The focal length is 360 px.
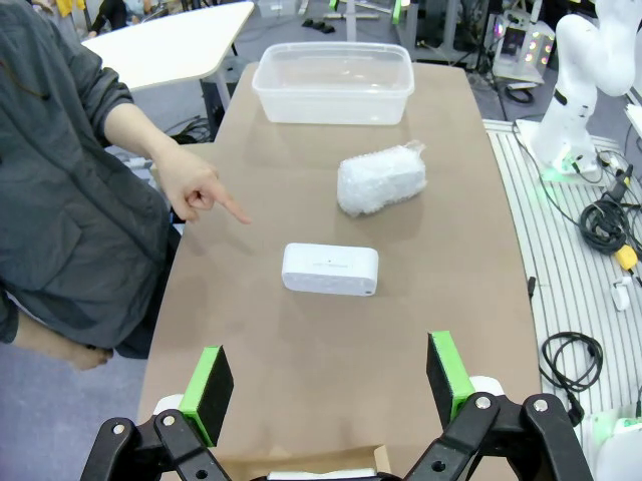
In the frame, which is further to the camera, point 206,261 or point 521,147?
point 521,147

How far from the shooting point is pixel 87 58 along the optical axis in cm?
48.5

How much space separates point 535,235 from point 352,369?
55.3 centimetres

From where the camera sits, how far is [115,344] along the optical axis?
2.110 feet

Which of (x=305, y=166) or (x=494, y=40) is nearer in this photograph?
(x=305, y=166)

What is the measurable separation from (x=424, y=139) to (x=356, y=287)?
1.259 feet

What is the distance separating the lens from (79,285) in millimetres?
515

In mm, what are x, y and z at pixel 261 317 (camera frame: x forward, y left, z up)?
(538, 94, -107)

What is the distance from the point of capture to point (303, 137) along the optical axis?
738 millimetres

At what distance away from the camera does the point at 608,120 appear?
6.957 feet

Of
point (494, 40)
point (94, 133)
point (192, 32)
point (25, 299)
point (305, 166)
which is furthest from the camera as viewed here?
point (494, 40)

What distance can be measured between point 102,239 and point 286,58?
57.8cm

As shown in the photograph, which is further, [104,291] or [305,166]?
[305,166]

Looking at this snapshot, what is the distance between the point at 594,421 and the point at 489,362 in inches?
13.06

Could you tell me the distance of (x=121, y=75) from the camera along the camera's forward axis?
3.222 feet

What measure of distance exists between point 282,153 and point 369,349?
42.2 cm

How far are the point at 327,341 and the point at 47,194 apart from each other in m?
0.47

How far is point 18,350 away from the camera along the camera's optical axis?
4.584ft

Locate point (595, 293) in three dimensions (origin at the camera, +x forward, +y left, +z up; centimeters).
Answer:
(66.0, -61.6, -10.6)

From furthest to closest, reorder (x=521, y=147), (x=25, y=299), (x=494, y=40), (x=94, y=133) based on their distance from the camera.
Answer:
(x=494, y=40), (x=521, y=147), (x=94, y=133), (x=25, y=299)

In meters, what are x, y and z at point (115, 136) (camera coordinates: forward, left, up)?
(0.527, 0.350, 0.185)

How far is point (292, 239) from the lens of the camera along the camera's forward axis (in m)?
0.61

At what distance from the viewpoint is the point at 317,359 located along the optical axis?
19.71 inches
